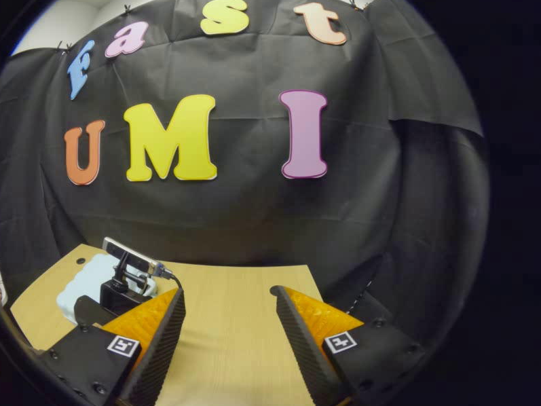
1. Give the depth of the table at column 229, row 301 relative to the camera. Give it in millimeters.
~639mm
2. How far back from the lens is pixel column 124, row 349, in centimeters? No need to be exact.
~6cm
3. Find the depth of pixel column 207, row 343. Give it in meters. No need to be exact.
~0.45m
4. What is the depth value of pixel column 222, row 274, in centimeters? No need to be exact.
~78cm
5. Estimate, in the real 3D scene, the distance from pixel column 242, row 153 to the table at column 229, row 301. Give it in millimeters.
~545mm
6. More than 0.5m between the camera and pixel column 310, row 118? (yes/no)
yes
